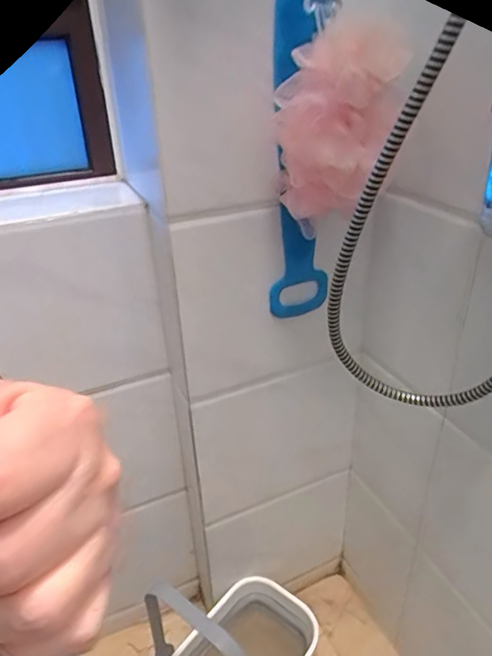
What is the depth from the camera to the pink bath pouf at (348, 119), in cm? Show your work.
Edge pixels: (380, 24), (293, 217)
Actual size parallel to the image plane ≈ 24.6 cm
Size in the image = √((380 − 293)² + (217 − 24)²) = 212 px
Focal length ≈ 500 px
Distance = focal length × actual size ÷ size in the image = 500 × 24.6 ÷ 212 = 58.0 cm
